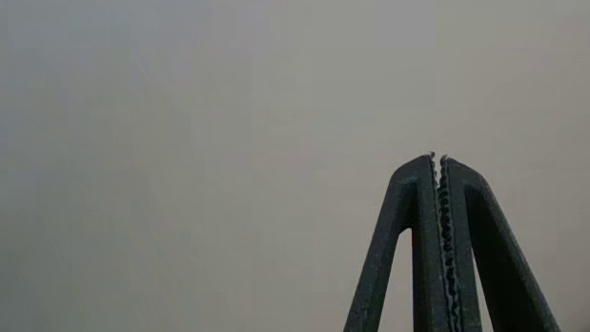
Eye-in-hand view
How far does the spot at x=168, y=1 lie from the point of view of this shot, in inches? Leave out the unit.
18.6
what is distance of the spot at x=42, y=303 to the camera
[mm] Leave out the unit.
741
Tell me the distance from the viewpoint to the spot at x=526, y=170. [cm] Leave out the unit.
59.5
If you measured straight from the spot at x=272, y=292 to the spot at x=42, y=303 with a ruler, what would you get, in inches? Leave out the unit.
10.3
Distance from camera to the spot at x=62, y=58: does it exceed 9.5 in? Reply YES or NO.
YES
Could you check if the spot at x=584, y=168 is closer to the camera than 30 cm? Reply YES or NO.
NO
